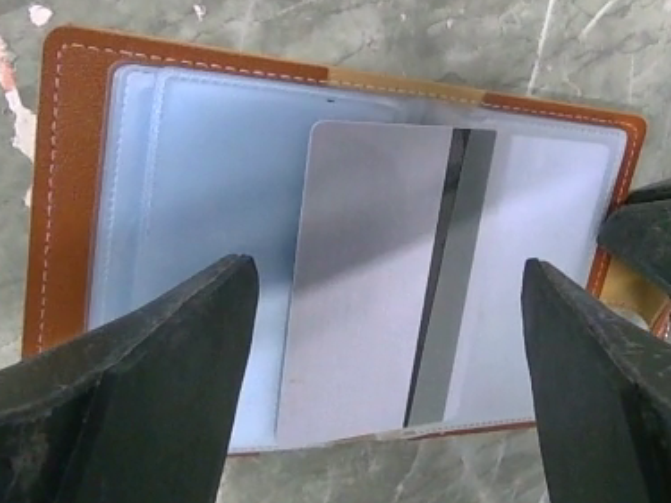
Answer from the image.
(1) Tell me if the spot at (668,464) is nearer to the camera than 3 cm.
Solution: no
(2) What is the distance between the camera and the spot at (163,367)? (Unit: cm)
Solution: 9.7
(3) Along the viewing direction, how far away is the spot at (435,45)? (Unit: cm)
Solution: 16.9
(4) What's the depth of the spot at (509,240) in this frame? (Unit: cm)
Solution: 18.7
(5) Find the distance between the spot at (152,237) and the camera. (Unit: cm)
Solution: 16.5
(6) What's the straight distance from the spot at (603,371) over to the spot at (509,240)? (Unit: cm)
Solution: 10.4
